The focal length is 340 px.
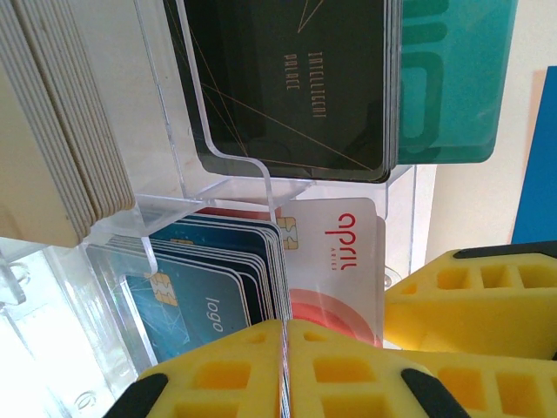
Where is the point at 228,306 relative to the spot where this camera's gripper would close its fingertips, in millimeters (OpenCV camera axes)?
(-15, -8, 0)

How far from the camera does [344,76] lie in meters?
0.077

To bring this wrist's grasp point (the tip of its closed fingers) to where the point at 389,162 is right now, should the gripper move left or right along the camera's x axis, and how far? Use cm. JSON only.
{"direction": "right", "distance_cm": 2.6}

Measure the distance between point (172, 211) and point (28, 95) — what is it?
1.73 inches

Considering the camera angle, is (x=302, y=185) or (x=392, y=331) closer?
(x=302, y=185)

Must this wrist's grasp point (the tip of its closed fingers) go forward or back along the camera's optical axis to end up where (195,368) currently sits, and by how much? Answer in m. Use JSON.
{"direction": "back", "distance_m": 0.028}

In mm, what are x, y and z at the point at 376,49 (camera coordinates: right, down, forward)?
(21, -34, 73)

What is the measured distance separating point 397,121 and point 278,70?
0.032m

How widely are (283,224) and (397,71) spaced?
0.052m

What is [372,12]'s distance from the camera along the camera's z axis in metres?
0.070

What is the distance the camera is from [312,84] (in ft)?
0.266

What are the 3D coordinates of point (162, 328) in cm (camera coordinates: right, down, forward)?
(-3.8, 3.9, 11.2)

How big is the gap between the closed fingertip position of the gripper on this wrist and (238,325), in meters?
0.013

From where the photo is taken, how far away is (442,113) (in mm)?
90

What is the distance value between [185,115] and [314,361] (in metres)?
0.074

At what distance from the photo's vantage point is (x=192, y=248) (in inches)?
3.74

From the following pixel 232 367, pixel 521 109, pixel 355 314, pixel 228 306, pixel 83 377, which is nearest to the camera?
pixel 232 367

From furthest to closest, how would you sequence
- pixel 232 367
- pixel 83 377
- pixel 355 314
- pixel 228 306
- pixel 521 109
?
pixel 521 109
pixel 83 377
pixel 355 314
pixel 228 306
pixel 232 367

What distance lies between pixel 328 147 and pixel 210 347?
0.055m

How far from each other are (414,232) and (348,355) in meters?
0.500

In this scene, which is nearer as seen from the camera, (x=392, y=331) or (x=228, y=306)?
(x=228, y=306)

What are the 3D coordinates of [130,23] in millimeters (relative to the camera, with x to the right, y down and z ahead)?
(-41, -50, 92)

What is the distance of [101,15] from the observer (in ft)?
0.287

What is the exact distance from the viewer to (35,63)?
6.1 centimetres

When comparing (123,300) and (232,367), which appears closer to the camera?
(232,367)

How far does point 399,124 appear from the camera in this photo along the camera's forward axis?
0.280 feet

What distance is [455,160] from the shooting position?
0.097m
